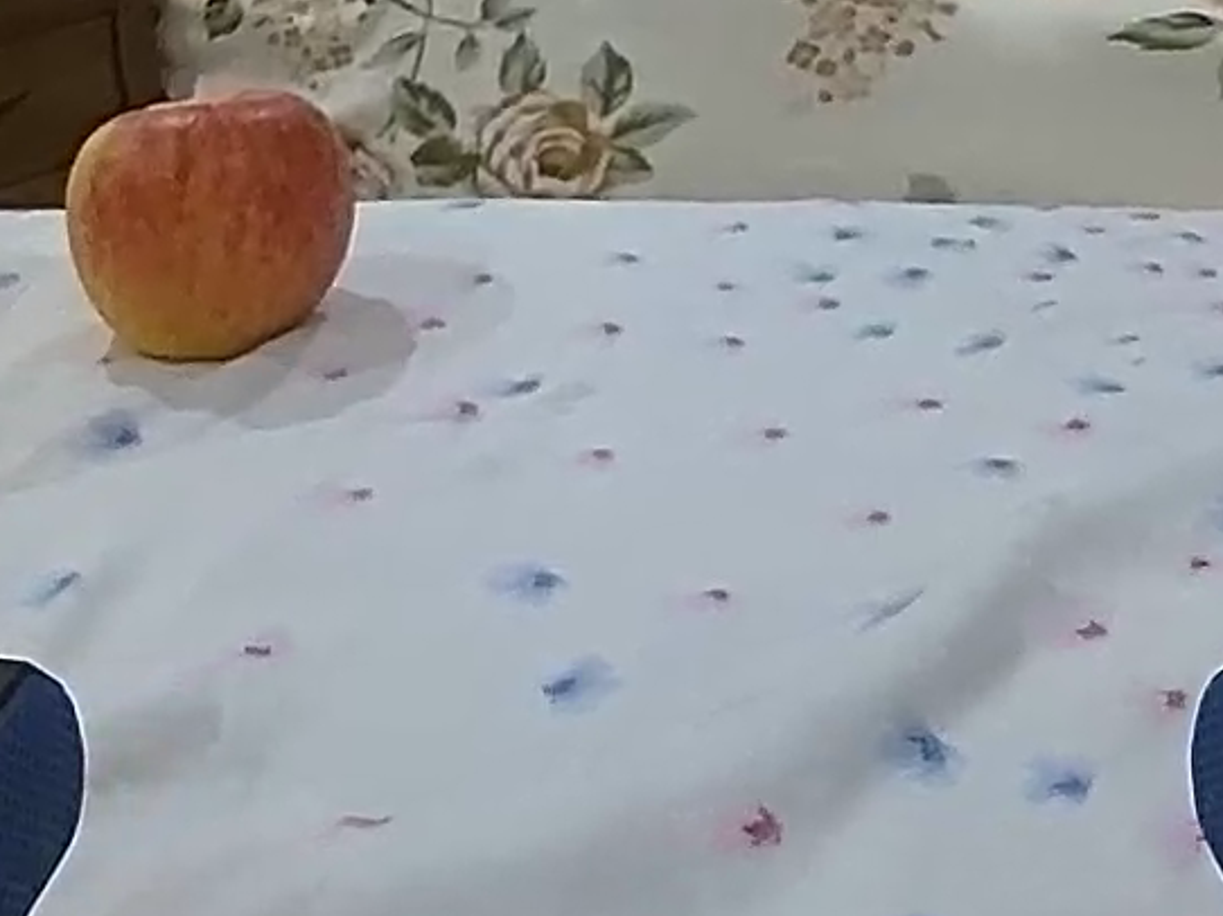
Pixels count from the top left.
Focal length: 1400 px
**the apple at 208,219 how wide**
Approx. 3.4 in.

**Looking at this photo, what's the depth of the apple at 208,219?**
Approx. 15.2 in.

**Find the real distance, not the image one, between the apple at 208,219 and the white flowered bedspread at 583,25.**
Approx. 34.1 in.

